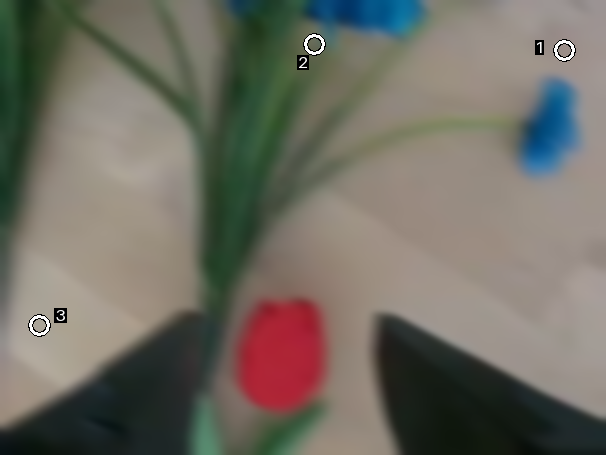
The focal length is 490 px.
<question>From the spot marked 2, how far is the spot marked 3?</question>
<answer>17.0 centimeters</answer>
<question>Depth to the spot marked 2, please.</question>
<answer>20.6 centimeters</answer>
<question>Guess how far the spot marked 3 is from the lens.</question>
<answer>20.0 centimeters</answer>
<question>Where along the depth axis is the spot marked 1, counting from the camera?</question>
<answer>21.3 centimeters</answer>
